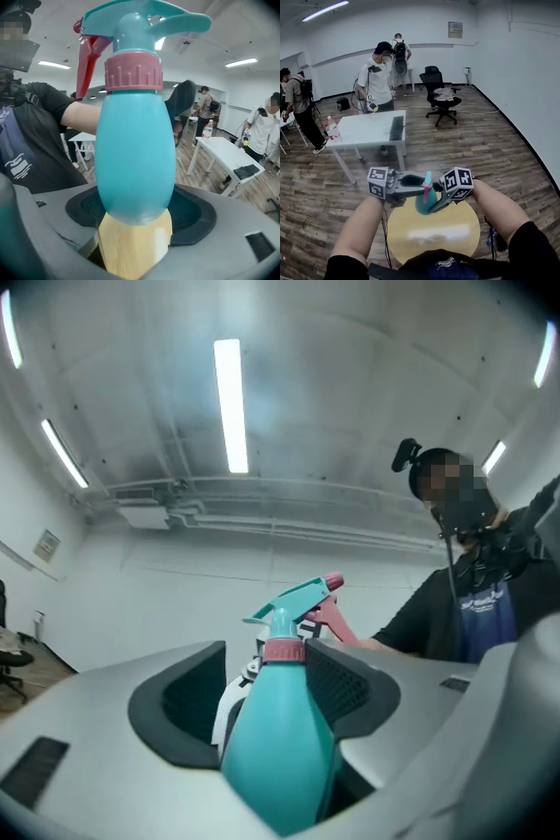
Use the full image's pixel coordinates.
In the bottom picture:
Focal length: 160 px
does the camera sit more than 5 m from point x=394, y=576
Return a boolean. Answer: False
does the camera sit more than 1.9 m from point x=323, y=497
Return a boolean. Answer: True
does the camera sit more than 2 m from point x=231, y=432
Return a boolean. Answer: False
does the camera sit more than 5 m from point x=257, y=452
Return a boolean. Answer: False
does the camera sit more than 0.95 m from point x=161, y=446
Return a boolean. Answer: True
